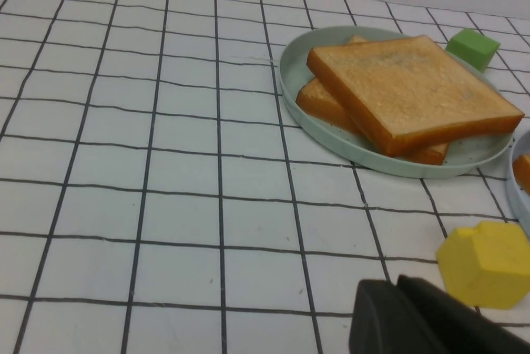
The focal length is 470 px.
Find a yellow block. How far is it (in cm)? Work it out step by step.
Position in the image: (488, 263)
Endpoints: (476, 225), (504, 309)
Span in the image = √((504 − 476)² + (309 − 225)²) = 89 px
True span ≈ 4.8 cm
Distance from the camera = focal length × true span ÷ span in the image = 470 × 4.8 ÷ 89 = 25.3 cm
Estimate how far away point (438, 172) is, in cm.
32.0
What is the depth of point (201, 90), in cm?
36.9
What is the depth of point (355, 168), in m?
0.328
